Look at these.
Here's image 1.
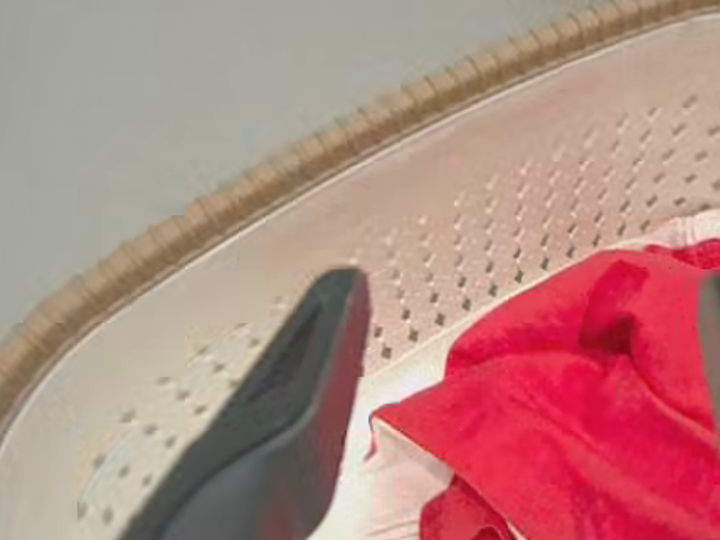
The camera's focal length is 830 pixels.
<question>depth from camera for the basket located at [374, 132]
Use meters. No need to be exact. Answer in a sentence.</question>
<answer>The basket located at [374, 132] sits about 0.22 metres away.</answer>
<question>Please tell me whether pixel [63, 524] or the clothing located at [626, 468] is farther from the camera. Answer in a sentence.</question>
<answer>The clothing located at [626, 468] is more distant.</answer>
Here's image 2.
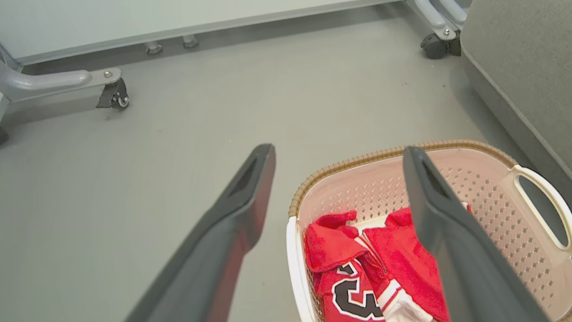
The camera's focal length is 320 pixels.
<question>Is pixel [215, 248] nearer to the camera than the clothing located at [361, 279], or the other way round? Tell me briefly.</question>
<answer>Closer: pixel [215, 248]</answer>
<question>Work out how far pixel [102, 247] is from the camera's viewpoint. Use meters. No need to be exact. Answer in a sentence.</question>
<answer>It's about 0.55 metres away.</answer>
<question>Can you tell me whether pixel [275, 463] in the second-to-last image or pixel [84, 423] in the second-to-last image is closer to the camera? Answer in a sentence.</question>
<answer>Pixel [275, 463] in the second-to-last image is nearer the lens.</answer>
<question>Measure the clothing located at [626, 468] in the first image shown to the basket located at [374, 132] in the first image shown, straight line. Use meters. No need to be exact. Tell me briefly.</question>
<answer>0.14 metres</answer>
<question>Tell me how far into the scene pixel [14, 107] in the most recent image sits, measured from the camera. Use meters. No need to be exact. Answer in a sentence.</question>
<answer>I'd say 0.76 metres.</answer>
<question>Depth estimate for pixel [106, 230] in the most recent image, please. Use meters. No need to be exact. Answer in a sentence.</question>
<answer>I'd estimate 0.56 metres.</answer>
